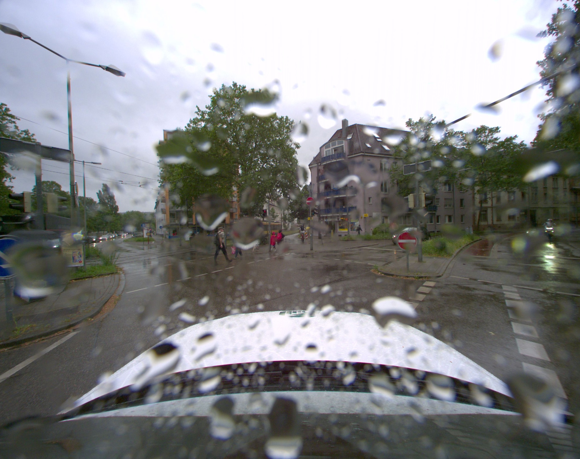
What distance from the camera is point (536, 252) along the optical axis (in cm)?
1099

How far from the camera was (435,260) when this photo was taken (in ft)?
22.1

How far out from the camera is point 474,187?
39.1 metres

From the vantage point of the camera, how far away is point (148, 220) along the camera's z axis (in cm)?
3304

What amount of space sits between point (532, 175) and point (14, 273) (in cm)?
6848

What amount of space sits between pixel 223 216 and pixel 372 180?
34.1 m

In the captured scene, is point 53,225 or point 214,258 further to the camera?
point 214,258

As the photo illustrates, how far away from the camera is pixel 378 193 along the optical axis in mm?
32503

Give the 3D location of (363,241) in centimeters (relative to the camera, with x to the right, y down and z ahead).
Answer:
(246, 48, 764)

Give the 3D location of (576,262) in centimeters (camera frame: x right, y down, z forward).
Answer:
(1072, 127, 823)

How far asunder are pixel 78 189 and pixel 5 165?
66.9 feet

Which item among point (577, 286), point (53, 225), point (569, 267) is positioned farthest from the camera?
point (569, 267)

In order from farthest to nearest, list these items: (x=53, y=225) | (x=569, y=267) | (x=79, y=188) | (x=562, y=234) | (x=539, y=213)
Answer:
(x=539, y=213)
(x=562, y=234)
(x=79, y=188)
(x=569, y=267)
(x=53, y=225)

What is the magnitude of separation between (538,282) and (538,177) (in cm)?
6084

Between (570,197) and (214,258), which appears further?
(570,197)

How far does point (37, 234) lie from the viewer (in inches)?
144

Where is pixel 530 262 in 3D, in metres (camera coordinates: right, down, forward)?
(9.10, 1.29, 8.35)

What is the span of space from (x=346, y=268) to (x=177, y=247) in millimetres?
23206

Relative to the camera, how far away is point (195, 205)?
1568 inches

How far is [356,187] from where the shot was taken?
32236mm

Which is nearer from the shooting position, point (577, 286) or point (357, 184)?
point (577, 286)

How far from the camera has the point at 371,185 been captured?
106 ft

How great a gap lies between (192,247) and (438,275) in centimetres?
2286
